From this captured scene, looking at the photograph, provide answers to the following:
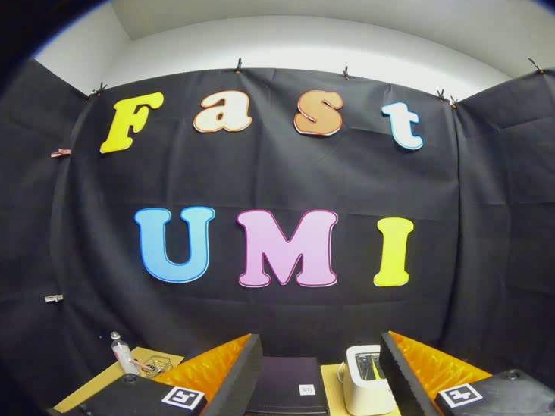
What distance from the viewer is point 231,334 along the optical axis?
0.80 metres

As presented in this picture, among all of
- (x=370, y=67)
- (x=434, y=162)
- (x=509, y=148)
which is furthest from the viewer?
(x=370, y=67)

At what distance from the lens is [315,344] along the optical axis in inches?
30.92

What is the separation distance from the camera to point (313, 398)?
0.31 m

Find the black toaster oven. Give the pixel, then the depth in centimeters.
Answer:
(286, 401), 30.9 centimeters

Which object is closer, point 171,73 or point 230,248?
point 230,248

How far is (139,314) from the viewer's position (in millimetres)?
800

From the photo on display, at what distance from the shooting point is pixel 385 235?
0.87 meters

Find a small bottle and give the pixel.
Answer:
[124, 353]

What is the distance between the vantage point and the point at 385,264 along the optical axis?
0.85 metres

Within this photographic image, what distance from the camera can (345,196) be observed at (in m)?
0.90

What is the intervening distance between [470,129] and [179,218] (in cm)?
138.3

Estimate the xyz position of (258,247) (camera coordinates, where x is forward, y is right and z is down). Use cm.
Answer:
(85.6, -6.7, 15.5)

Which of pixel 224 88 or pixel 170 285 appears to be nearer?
pixel 170 285

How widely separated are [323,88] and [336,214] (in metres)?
0.66

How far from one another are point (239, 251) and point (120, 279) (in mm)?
535

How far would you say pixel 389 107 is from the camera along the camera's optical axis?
989mm

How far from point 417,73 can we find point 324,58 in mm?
555

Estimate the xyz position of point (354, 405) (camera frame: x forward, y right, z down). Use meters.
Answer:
(0.368, 0.151, 0.514)

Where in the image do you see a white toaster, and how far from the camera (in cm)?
(366, 392), 35.5 cm
